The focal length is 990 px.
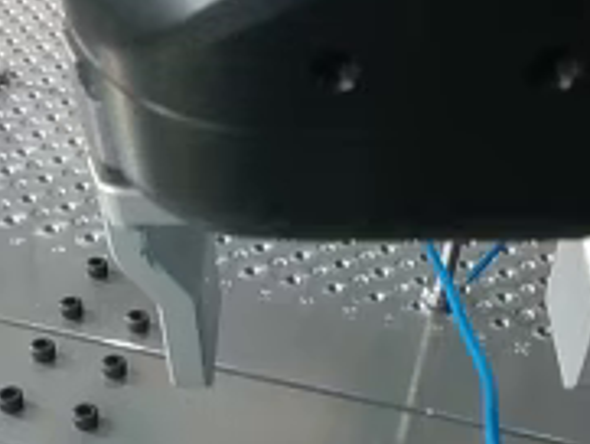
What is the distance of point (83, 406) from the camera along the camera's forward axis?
14.97 inches

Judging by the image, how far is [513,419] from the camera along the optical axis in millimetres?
404

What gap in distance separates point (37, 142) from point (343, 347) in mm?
222

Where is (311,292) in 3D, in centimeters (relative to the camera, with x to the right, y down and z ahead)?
(0.8, 3.3, 46.3)

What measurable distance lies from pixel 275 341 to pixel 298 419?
48 millimetres

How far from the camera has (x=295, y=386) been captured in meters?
0.409

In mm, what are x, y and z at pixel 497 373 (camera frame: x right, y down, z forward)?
(88, 66, 428)

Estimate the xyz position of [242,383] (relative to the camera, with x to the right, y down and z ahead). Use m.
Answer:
(-0.022, 0.067, 0.407)

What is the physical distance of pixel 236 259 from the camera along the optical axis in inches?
18.81

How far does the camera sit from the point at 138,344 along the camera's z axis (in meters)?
0.421

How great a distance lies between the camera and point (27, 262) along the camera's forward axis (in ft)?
1.504

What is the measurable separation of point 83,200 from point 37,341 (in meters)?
0.114

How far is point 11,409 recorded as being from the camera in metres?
0.380

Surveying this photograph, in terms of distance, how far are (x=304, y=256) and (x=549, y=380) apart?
0.132 metres

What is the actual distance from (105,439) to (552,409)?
185 mm

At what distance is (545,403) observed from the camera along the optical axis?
0.415 m

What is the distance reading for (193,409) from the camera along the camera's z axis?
1.283 ft
